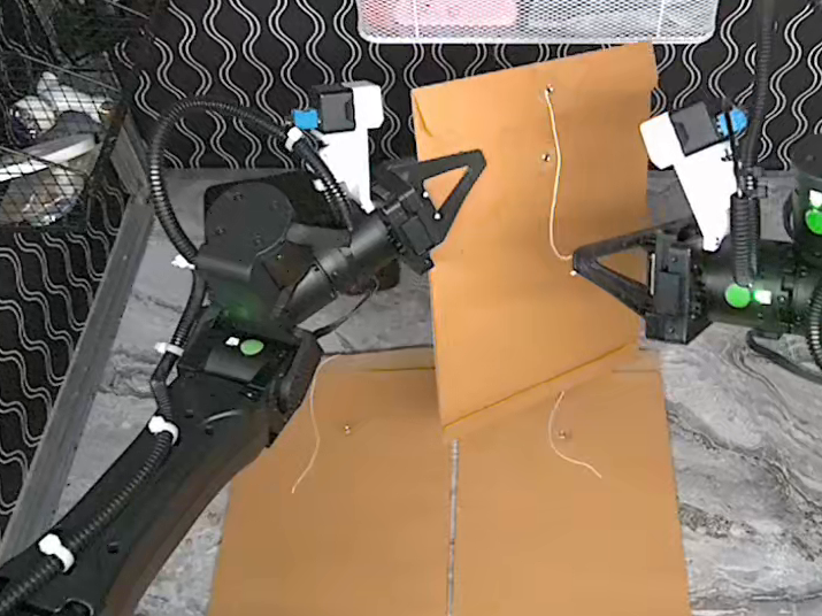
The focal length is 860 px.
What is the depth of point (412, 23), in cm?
91.6
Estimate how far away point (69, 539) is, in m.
0.46
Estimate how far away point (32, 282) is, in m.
0.99
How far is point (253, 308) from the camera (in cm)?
57.8
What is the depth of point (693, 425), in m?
0.98
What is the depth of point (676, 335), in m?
0.52
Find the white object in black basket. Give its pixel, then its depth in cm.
(55, 128), 88.4 cm
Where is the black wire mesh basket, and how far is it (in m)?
(13, 116), 0.852 m
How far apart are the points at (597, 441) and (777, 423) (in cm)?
21.0
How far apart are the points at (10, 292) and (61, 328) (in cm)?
11.5
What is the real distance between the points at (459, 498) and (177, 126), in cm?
67.3
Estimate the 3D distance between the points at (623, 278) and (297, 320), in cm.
23.9
